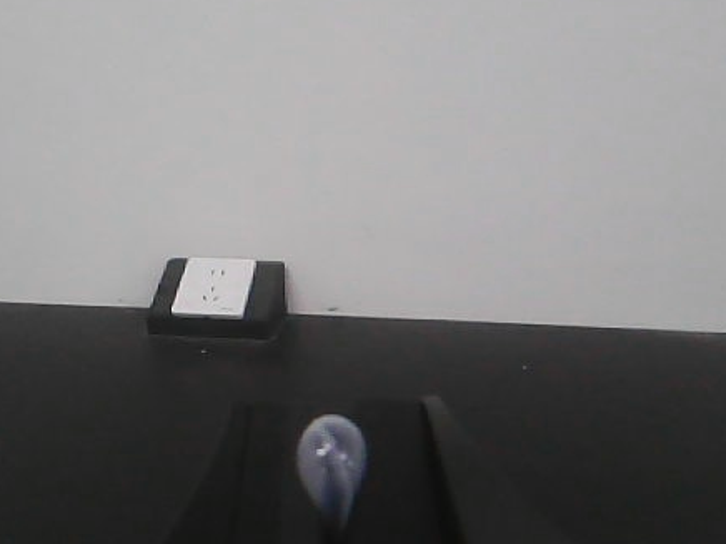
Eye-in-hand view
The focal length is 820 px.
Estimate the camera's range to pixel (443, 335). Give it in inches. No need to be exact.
35 in

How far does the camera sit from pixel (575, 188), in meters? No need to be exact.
0.88 m

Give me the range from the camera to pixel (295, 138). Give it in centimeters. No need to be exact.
90 cm

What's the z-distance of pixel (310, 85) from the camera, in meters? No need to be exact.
0.88 m

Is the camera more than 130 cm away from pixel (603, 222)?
nope

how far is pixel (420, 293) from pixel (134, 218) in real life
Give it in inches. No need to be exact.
14 in

